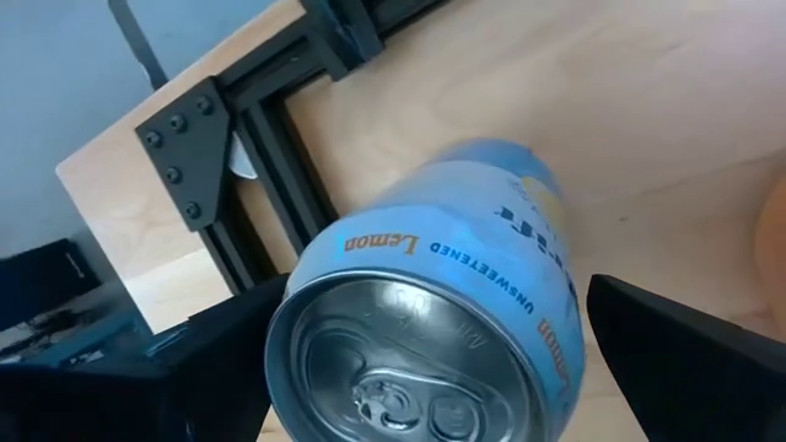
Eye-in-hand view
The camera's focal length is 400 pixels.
> To reach the black frame rail near x=332, y=41, which is stationary, would the silver-topped soda can near x=424, y=351 move closer to the camera or farther from the camera?
1) closer
2) farther
2
> Image-space vertical direction needed to move the silver-topped soda can near x=424, y=351 onto the black frame rail near x=332, y=41: up or down?
1) down
2) up
2
> Moving the gripper left: does that take it away from the black frame rail near x=332, y=41?
1) Yes
2) No
2
